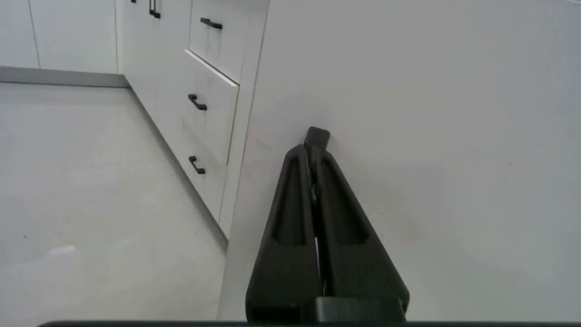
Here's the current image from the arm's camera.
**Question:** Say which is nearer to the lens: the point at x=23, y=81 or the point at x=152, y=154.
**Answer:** the point at x=152, y=154

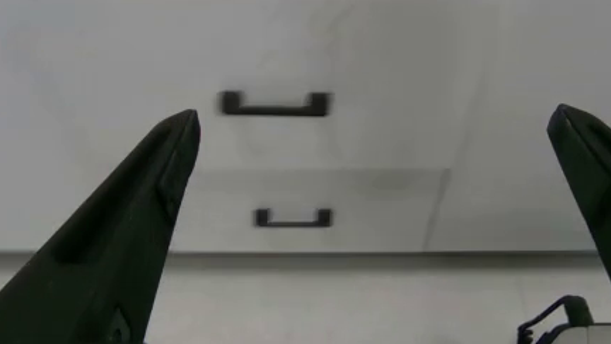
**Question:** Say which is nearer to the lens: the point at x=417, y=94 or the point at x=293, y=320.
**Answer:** the point at x=417, y=94

